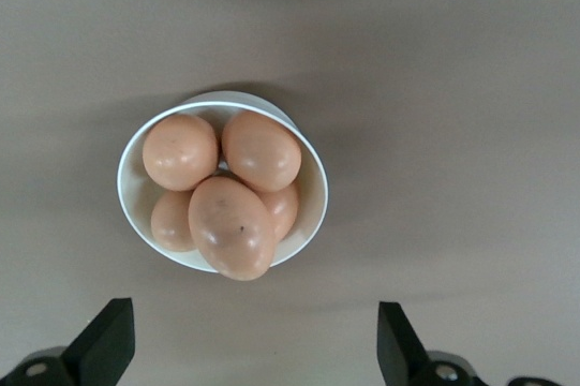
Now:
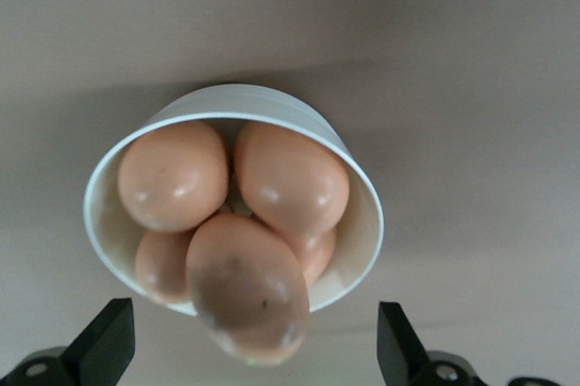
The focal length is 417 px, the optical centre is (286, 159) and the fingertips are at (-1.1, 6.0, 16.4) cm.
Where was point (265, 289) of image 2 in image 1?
[242, 219]
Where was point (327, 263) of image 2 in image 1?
[291, 220]
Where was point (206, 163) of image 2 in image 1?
[203, 140]
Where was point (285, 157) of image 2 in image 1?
[256, 134]
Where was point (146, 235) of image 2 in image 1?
[159, 200]
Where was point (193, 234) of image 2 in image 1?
[193, 192]
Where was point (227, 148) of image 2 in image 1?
[217, 135]
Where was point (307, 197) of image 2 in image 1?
[270, 161]
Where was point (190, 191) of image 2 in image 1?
[192, 158]
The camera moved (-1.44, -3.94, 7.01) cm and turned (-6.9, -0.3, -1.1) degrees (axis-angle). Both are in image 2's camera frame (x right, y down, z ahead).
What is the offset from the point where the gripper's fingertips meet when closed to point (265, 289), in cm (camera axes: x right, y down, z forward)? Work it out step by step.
Same point in image 1: (242, 219)
Lens distortion: small
Corrected for the turn = (242, 219) rotated by (6.9, 0.3, 1.1) degrees = (244, 168)
Parallax in y = 168 − 289 = -121 px
Pixels from centre = 168 − 159 = 9 px
Depth = (focal length × move down − pixels from centre × move ahead) ÷ parallax = (417 × (-3.94) − 9 × 7.01) ÷ (-121) = (-1642.98 − 63.09) ÷ (-121) = -1706.07 ÷ (-121) = 14.1 cm
Right of the camera = (x − centre x) × depth ÷ focal length = (265 − 286) × 14.1 ÷ 417 = -0.7 cm
Down from the camera = (y − centre y) × depth ÷ focal length = (289 − 159) × 14.1 ÷ 417 = 4.4 cm
Offset = (right, down, depth) − fingertips = (-0.7, 4.4, 14.1) − (-1.1, 6.0, 16.4) = (0.4, -1.6, -2.3) cm
Between the fingers? no
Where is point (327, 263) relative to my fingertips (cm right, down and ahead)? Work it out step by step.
Same point in image 1: (291, 220)
Lens distortion: small
Corrected for the turn = (291, 220) rotated by (6.9, 0.3, 1.1) degrees = (292, 169)
Parallax in y = 169 − 263 = -94 px
Pixels from centre = 169 − 159 = 10 px
Depth = (focal length × move down − pixels from centre × move ahead) ÷ parallax = (417 × (-3.94) − 10 × 7.01) ÷ (-94) = (-1642.98 − 70.1) ÷ (-94) = -1713.08 ÷ (-94) = 18.2 cm
Right of the camera = (x − centre x) × depth ÷ focal length = (327 − 286) × 18.2 ÷ 417 = 1.8 cm
Down from the camera = (y − centre y) × depth ÷ focal length = (263 − 159) × 18.2 ÷ 417 = 4.5 cm
Offset = (right, down, depth) − fingertips = (1.8, 4.5, 18.2) − (-1.1, 6.0, 16.4) = (2.9, -1.5, 1.8) cm
Between the fingers? no
